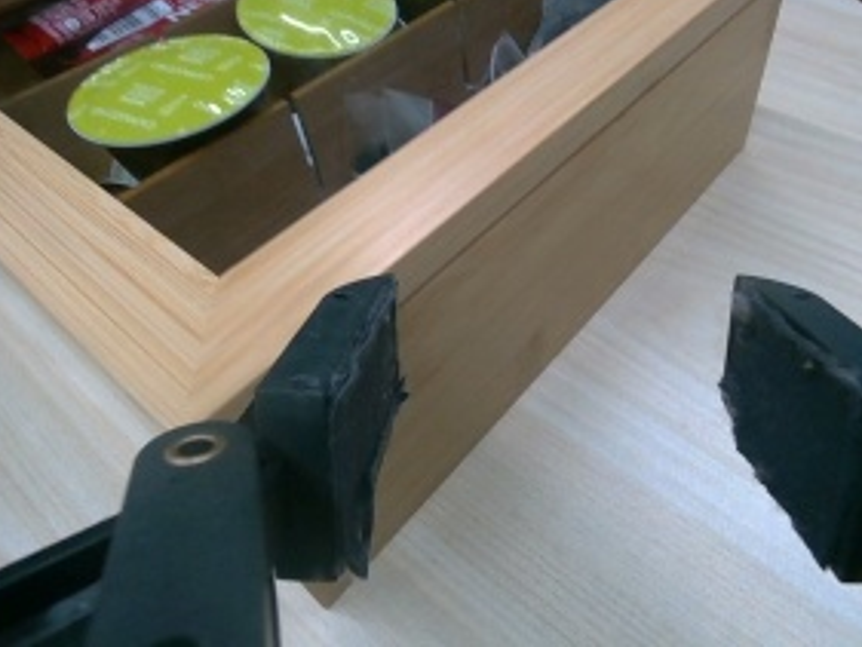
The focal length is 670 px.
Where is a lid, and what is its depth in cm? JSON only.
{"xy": [170, 90], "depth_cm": 17.6}
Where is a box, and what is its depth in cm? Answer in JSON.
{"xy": [516, 210], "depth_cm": 15.1}
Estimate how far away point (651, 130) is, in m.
0.192
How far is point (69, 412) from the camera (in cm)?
20.8
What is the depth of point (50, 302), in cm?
12.0
